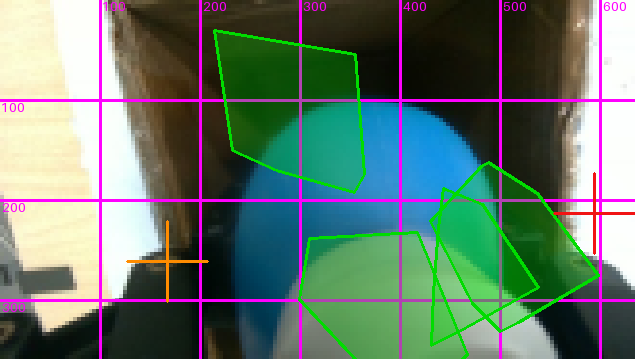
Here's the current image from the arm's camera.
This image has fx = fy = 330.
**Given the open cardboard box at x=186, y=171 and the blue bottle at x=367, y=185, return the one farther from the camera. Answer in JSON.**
{"result": "open cardboard box"}

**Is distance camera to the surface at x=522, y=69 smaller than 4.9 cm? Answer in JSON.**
{"result": false}

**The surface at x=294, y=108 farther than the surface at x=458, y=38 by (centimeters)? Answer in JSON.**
{"result_cm": 11.3}

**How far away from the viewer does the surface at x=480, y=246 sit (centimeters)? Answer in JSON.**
{"result_cm": 7.2}

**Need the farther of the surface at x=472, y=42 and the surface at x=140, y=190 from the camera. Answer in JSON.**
{"result": "surface at x=140, y=190"}

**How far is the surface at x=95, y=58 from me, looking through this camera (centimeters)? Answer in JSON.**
{"result_cm": 24.1}

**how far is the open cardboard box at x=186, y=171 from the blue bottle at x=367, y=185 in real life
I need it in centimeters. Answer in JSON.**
{"result_cm": 5.3}

